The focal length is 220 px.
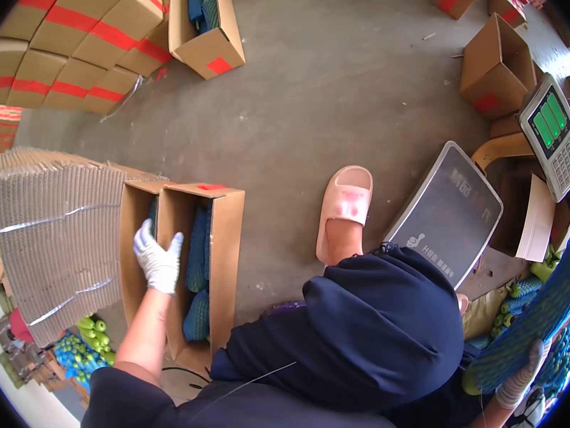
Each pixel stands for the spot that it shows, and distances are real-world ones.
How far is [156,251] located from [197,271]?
7.23 inches

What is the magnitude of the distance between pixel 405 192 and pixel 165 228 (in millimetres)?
597

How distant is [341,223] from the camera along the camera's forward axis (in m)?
0.499

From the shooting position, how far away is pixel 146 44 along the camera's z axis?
0.407m

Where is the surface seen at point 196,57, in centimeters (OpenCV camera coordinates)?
(-22.3, -39.6, 41.6)

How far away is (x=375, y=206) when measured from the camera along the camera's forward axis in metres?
0.538

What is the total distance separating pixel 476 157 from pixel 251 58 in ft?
2.292

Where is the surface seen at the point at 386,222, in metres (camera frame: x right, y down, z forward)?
(0.264, 0.024, 0.529)

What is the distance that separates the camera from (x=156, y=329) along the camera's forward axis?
288mm

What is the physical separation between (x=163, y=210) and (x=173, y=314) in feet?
0.968

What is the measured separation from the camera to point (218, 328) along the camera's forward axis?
1.499 ft

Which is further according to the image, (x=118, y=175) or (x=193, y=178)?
(x=193, y=178)

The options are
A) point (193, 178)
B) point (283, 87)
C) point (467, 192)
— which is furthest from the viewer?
point (193, 178)

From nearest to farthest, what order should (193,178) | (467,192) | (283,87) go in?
(467,192)
(283,87)
(193,178)

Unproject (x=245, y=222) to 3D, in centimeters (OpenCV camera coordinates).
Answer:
(-11.0, 2.5, 61.1)

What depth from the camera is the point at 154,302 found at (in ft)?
1.043

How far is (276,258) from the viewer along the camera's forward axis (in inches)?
23.78

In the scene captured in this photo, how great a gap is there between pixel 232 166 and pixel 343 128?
0.317m

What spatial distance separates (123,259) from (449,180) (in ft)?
2.828

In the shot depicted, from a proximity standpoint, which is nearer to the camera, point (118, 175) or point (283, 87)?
point (118, 175)

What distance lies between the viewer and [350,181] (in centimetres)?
50.2

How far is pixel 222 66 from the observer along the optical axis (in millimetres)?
492
